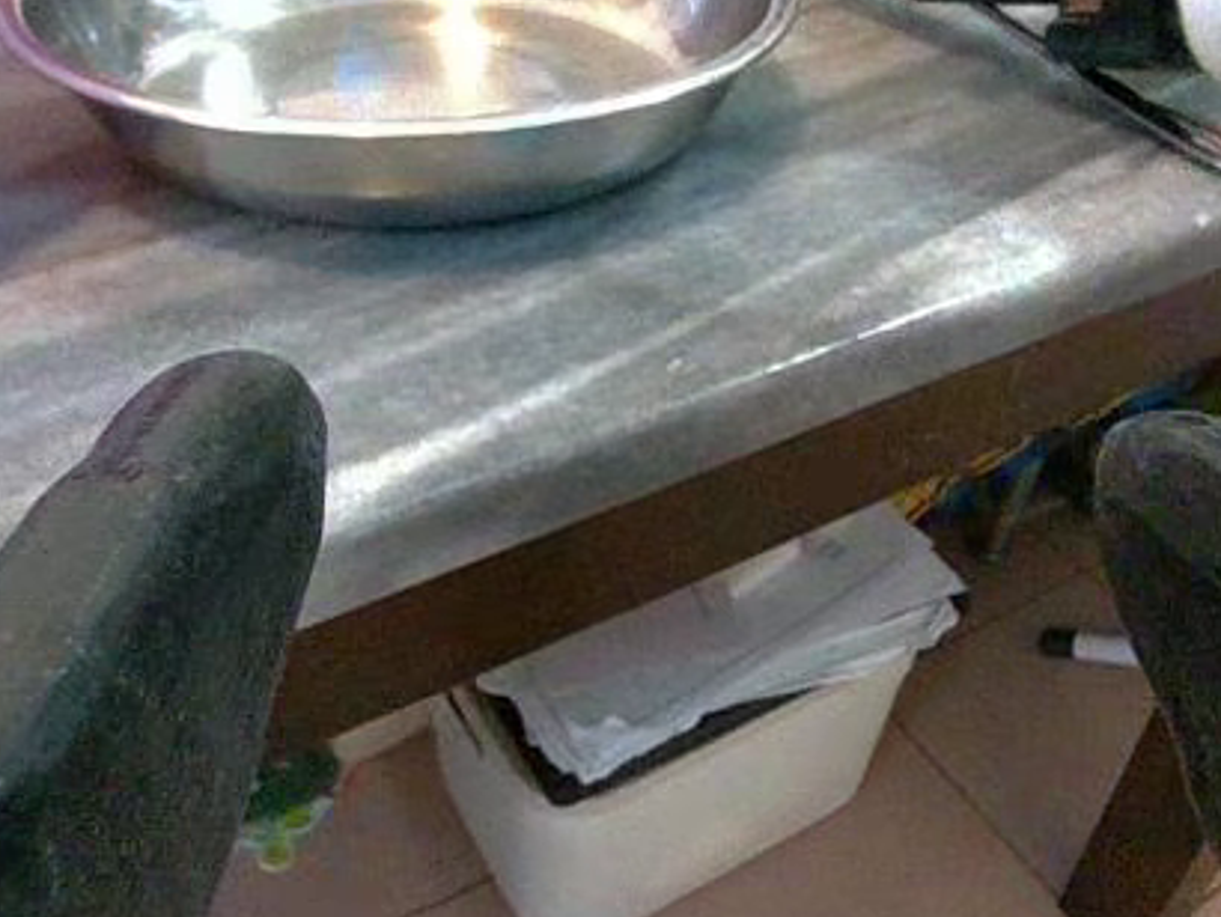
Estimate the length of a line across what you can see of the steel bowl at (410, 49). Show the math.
True span ≈ 13.4 cm
Edge pixels: (10, 49), (769, 49)
Span in the image = 769 - 10 = 759 px
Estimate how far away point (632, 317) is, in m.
0.20
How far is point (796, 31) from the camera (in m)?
0.30
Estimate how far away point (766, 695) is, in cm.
72.5
